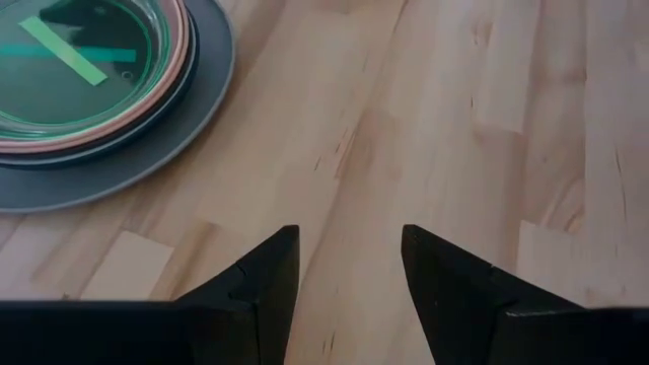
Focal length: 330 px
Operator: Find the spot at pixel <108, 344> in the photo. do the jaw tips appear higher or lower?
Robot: Higher.
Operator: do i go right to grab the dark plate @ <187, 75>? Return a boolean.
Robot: False
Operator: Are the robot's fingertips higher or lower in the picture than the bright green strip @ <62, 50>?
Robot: Lower.
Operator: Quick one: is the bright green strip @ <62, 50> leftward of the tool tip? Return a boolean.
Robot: True
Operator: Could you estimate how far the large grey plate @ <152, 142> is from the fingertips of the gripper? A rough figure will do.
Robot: Around 21 centimeters.
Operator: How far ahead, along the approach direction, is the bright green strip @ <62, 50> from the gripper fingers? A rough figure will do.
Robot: Around 17 centimeters.
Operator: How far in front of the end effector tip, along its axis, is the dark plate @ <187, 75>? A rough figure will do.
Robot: Around 18 centimeters.
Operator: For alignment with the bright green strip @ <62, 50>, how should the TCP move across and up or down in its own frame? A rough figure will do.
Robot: 21 centimeters to the left, 7 centimeters up.
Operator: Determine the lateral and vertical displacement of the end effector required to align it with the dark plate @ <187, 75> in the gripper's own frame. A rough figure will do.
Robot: 12 centimeters to the left, 5 centimeters up.
